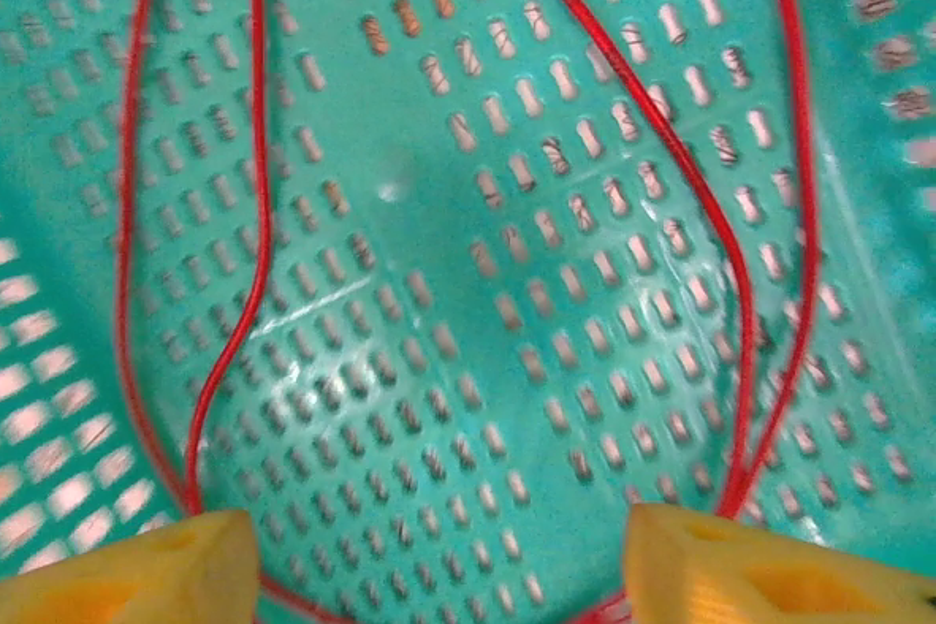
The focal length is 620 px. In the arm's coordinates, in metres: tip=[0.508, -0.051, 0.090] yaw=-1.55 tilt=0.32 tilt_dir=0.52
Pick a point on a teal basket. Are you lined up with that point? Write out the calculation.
Teal basket: pixel (487, 357)
Where the gripper would land: (480, 391)
Gap right in the image: about 0.001 m
Gap up in the image: about 0.009 m
Image right, in the arm's axes = (cos(yaw), sin(yaw)) = (cos(-1.55), sin(-1.55)) = (0.021, -1.000)
Image up, in the arm's axes = (-sin(yaw), cos(yaw)) = (1.000, 0.021)
Move = gap right * image right + gap up * image up = 0.001 * (0.021, -1.000) + 0.009 * (1.000, 0.021) = (0.009, -0.001) m
Target = tip + move = (0.508, -0.051) + (0.009, -0.001) = (0.517, -0.052) m
Length of the move = sqrt(0.009^2 + (-0.001)^2) = 0.009 m
Lined up (within 0.02 m)? 0.009 < 0.02, so yes
